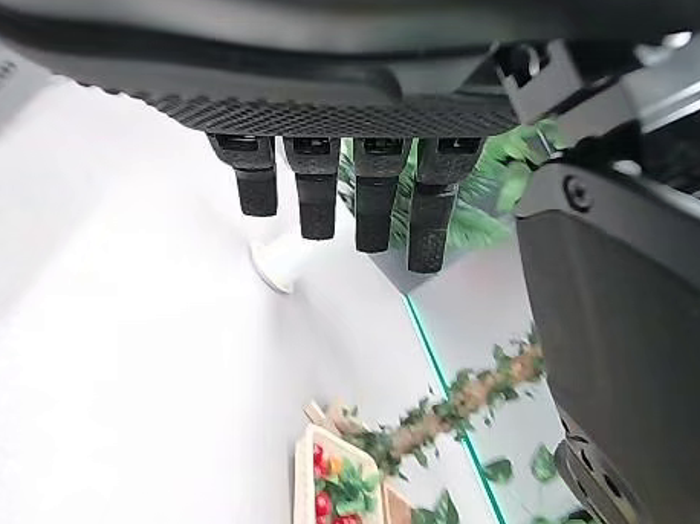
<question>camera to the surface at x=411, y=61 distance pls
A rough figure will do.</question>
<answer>Approximately 6 centimeters.</answer>
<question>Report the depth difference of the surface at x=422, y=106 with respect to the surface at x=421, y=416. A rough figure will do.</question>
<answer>Approximately -113 centimeters.</answer>
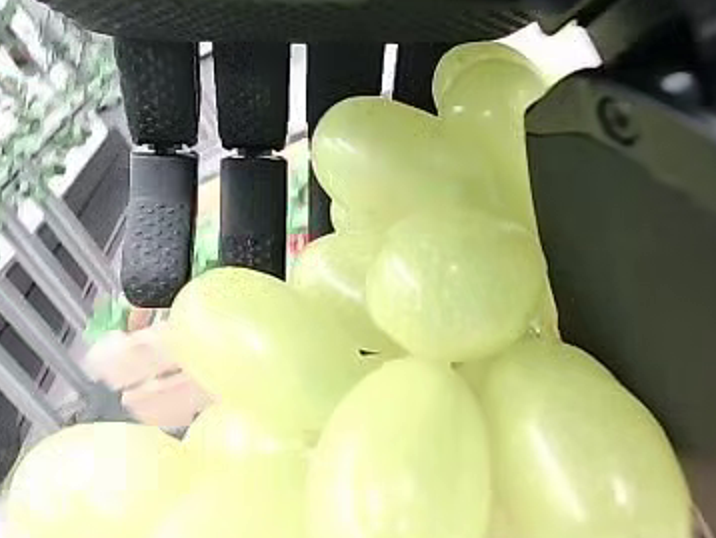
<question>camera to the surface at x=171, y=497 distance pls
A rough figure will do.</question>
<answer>Approximately 8 centimeters.</answer>
